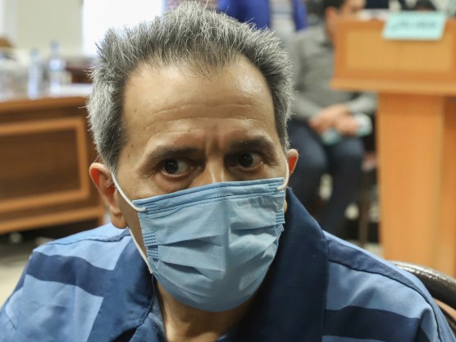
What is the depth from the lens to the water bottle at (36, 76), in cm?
574.6
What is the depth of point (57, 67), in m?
6.277
